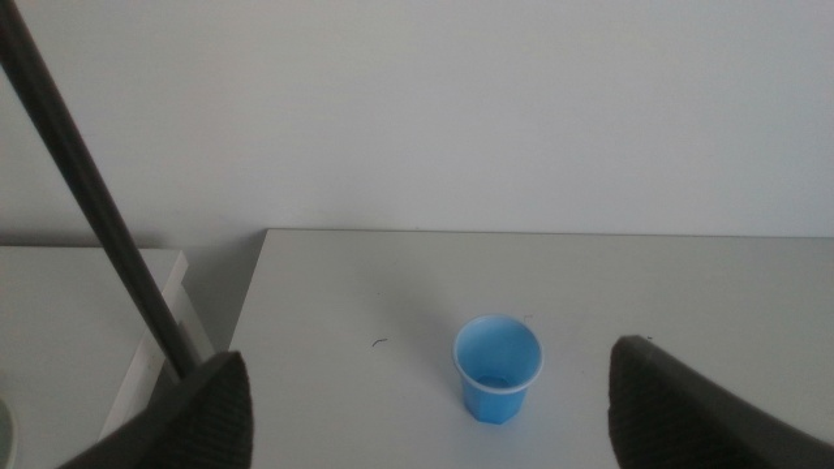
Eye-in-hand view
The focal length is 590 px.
How far should you strafe to line up with the cup? Use centimetres. Roughly is fine. Reply in plain English.
Answer:
6 cm to the right, more or less.
Camera view: the dark pole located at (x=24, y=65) left or right of the gripper? Reply in plain English.
Answer:
For the dark pole, it's left.
Up or down in the image to point at the dark pole? Reply in plain English.
Answer:
Up, in the camera frame.
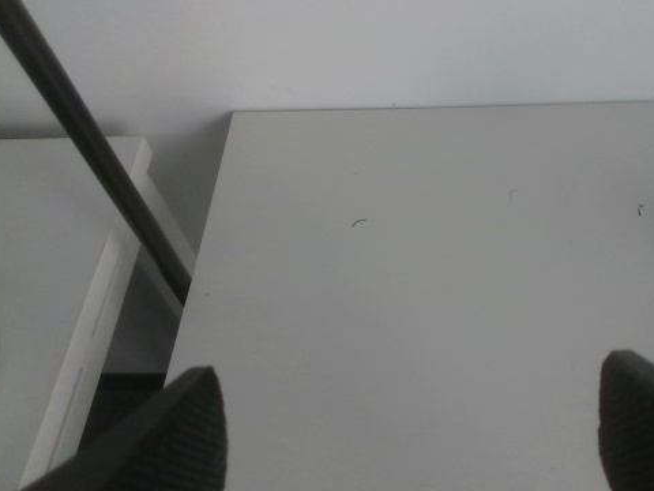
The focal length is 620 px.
How far should you strafe to line up with the dark pole? Use centimetres. Roughly is fine. Reply in plain English.
Answer:
19 cm to the left, more or less.
